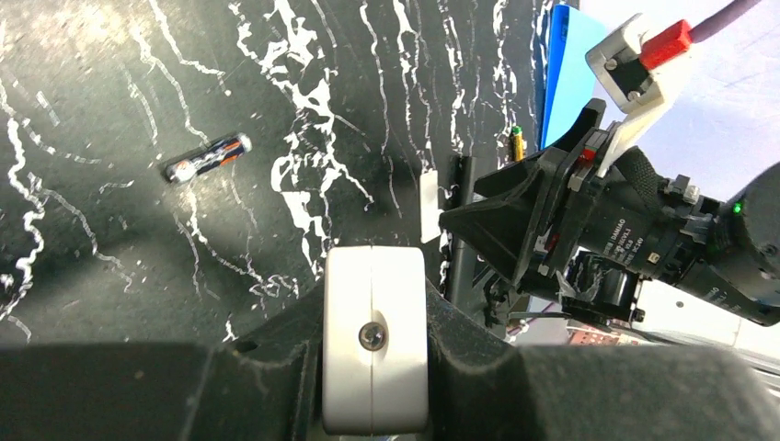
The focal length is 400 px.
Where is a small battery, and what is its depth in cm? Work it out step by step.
Pixel: (231, 146)
Edge pixels: (168, 178), (248, 138)
Span in the image = √((248 − 168)² + (178 − 138)²) = 89 px
Real span ≈ 4.4 cm
Distance from the camera = focal length × real span / span in the image = 400 × 4.4 / 89 = 19.8 cm
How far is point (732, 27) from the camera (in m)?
0.508
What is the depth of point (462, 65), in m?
0.360
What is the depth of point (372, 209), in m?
0.303
